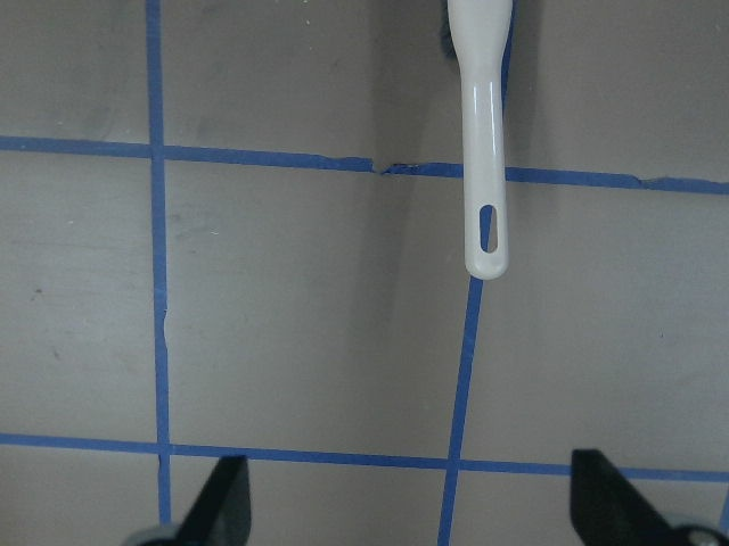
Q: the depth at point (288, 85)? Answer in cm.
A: approx. 36.3 cm
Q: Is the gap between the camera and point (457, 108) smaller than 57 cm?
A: yes
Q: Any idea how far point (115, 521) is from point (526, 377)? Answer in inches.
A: approx. 14.5 in
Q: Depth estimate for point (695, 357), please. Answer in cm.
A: approx. 41.3 cm
